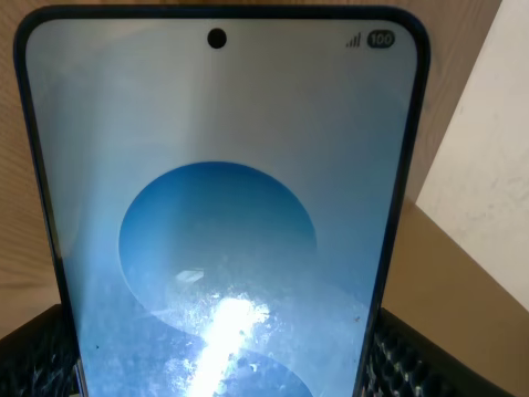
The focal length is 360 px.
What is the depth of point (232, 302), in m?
0.085
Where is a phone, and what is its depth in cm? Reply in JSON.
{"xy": [221, 117], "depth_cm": 7.0}
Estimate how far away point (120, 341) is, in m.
0.091
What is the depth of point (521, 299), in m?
0.773
